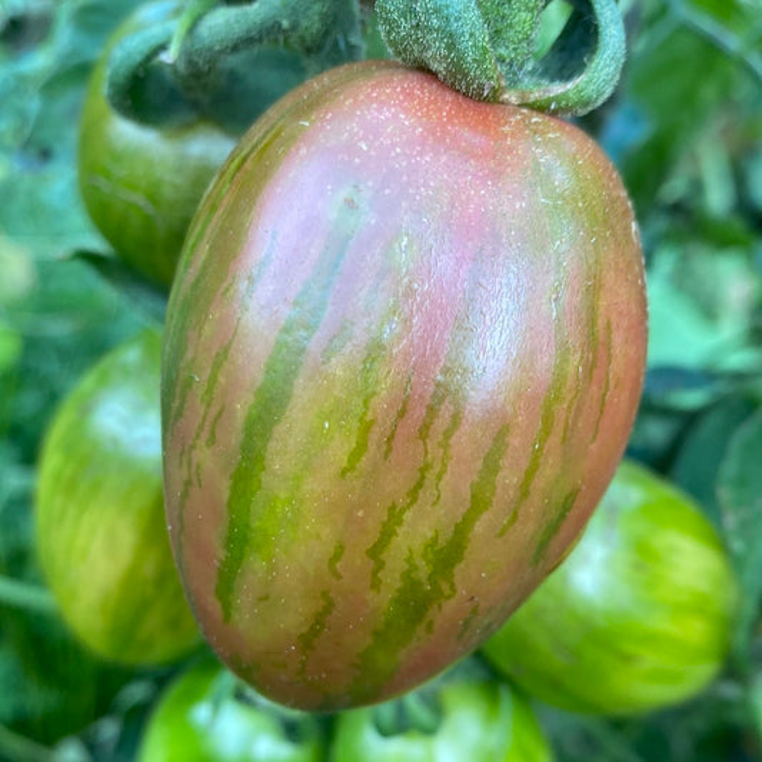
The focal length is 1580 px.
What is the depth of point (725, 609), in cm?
20.1
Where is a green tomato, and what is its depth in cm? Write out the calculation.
Pixel: (113, 513)
Opposite edges: (102, 359), (125, 662)
Span in the image = sqrt((125 - 102)^2 + (662 - 359)^2) = 304 px
Real span ≈ 3.7 cm
Distance = focal length * real span / span in the image = 1580 * 3.7 / 304 = 19.2 cm
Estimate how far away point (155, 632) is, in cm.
19.4
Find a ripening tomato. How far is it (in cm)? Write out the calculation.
Pixel: (391, 376)
Opposite edges: (305, 702), (471, 102)
Span in the image = sqrt((471 - 305)^2 + (702 - 102)^2) = 623 px
Real span ≈ 5.5 cm
Distance = focal length * real span / span in the image = 1580 * 5.5 / 623 = 13.9 cm
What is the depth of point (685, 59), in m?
0.245
